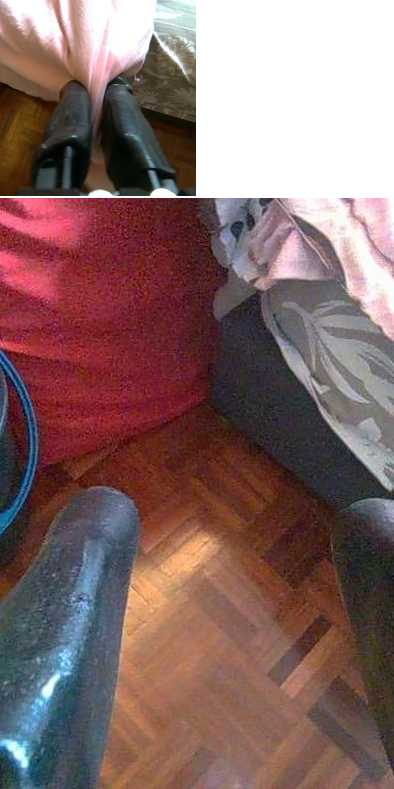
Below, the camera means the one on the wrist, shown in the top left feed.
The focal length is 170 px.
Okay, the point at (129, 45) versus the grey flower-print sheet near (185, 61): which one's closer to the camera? point at (129, 45)
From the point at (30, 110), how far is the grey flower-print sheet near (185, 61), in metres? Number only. 0.593
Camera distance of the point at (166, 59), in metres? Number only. 0.323
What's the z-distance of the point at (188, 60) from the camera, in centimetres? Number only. 32.8
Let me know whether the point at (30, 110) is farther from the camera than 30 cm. Yes
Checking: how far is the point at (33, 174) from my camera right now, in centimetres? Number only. 6.6
